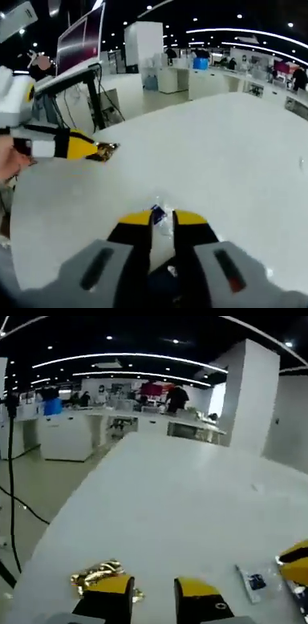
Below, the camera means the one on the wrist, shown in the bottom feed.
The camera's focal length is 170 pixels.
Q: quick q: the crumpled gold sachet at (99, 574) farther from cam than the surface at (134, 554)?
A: No
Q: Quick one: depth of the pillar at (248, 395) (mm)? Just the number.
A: 2163
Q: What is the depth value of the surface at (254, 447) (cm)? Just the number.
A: 246.9
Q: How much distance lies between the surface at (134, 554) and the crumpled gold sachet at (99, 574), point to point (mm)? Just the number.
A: 52
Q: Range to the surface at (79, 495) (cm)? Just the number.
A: 29.9
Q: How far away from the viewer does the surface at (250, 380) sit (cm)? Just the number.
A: 206.1
